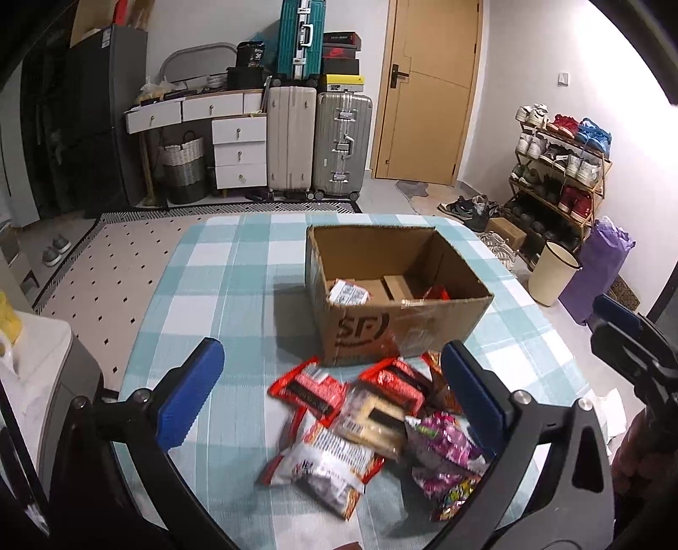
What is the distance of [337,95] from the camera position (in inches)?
58.29

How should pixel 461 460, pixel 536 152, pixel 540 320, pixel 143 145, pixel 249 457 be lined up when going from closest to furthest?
pixel 461 460 → pixel 249 457 → pixel 540 320 → pixel 536 152 → pixel 143 145

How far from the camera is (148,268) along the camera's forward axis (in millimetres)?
1160

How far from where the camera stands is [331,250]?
41.5 cm

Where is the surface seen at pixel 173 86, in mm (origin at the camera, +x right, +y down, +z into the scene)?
(-1279, -1435, 1414)

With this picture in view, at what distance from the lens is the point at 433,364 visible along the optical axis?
0.27 meters

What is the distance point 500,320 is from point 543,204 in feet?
5.02

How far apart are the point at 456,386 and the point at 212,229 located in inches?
23.88

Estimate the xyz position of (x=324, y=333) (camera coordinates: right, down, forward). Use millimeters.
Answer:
(-11, 79, 298)

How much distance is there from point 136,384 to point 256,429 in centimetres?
18.4

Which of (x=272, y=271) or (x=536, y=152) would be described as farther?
(x=536, y=152)

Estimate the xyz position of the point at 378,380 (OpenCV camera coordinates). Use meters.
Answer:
(0.053, 0.135, 0.282)

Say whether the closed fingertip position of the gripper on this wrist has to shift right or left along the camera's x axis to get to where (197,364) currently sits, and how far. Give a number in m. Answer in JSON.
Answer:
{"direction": "left", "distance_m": 0.049}

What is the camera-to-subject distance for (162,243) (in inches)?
53.19

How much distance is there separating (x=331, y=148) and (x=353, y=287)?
1576mm

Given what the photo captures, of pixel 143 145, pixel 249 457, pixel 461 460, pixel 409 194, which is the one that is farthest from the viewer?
pixel 409 194

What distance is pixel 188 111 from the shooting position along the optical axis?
4.389ft

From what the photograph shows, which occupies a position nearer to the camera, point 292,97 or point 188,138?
point 292,97

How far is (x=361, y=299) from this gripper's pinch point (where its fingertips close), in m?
0.25

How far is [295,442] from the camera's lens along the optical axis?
0.21 meters

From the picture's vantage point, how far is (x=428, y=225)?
2.209ft

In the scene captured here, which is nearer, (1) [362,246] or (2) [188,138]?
(1) [362,246]

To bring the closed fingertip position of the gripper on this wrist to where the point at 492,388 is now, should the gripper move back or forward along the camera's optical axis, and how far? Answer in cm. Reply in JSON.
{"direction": "back", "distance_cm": 6.3}

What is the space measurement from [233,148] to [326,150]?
667 mm

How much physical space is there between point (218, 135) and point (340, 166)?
914 millimetres

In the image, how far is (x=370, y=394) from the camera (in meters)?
0.28

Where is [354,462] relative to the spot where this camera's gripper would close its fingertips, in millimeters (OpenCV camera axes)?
(20, 153, 66)
